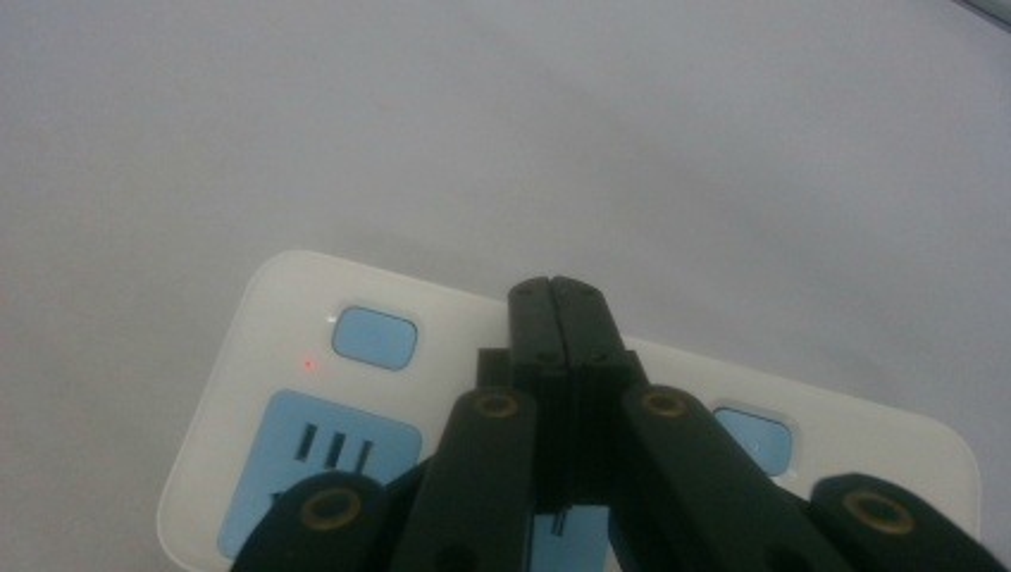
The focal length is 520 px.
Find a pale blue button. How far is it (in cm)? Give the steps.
Position in the image: (373, 334)
Edges: (338, 328), (413, 348)
Span in the image = √((413 − 338)² + (348 − 328)²) = 78 px
Physical span ≈ 1.7 cm
Depth = focal length × physical span / span in the image = 520 × 1.7 / 78 = 11.3 cm
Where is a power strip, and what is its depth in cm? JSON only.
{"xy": [346, 368], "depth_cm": 11.1}
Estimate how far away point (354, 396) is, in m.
0.110
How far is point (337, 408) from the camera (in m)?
0.109
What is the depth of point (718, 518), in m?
0.052
